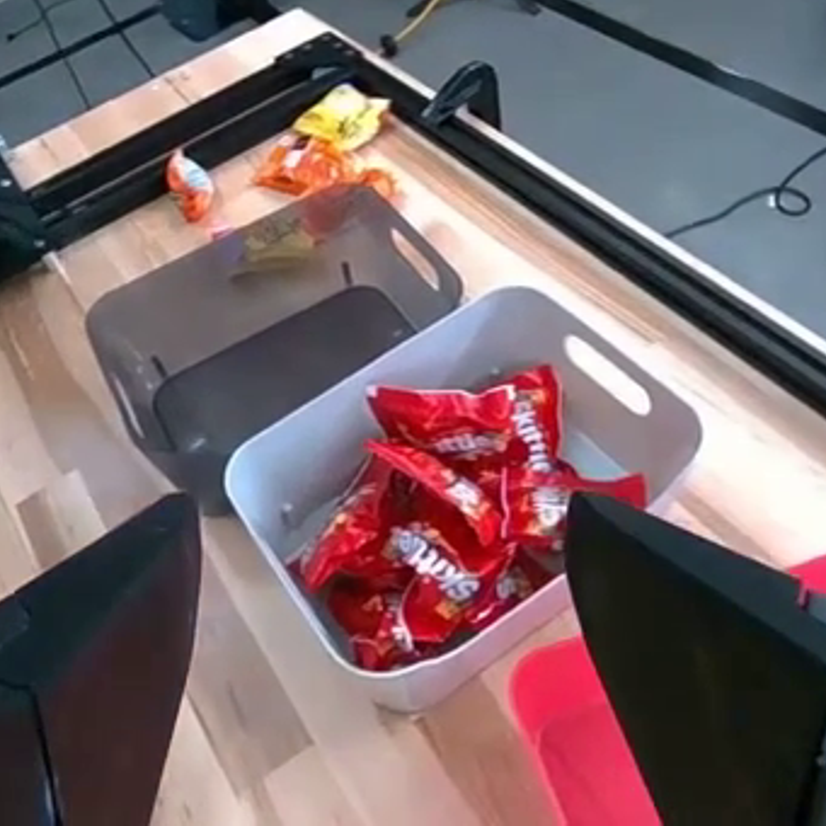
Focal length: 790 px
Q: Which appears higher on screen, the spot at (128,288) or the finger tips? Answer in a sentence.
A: The spot at (128,288) is higher in the picture.
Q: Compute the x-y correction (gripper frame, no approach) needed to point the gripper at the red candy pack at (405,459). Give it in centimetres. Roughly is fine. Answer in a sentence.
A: It's 3 cm right and 11 cm down in the gripper's frame.
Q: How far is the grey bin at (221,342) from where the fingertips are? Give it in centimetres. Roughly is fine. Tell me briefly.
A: Around 45 cm, I'd say.
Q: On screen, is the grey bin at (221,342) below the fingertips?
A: No.
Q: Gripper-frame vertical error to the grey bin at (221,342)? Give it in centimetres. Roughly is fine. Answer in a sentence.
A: For the arm to point straight at the grey bin at (221,342), its up/down shift in the tool frame is 10 cm down.
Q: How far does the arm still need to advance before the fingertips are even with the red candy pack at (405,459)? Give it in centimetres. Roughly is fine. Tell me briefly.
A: Roughly 24 cm ahead of the tips.
